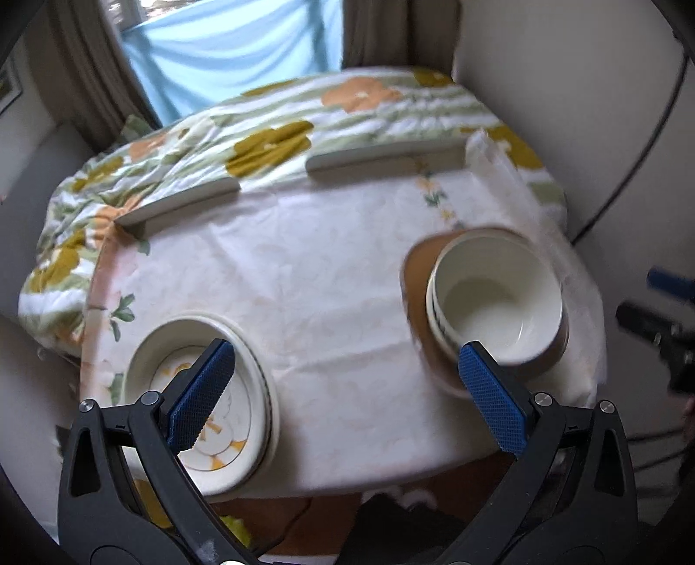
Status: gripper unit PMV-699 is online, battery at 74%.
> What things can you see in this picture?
There are stacked pale dishes and a white bowl on a brown base on a covered table, with a flowery bed, curtains and gripper fingers around them.
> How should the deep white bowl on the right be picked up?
Grip it gently by the rim and lift it straight up, so it doesn't knock what is beneath it.
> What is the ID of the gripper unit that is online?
The gripper unit's ID is PMV-699.
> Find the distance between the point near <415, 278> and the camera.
8.8 inches.
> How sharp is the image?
A little soft and grainy.
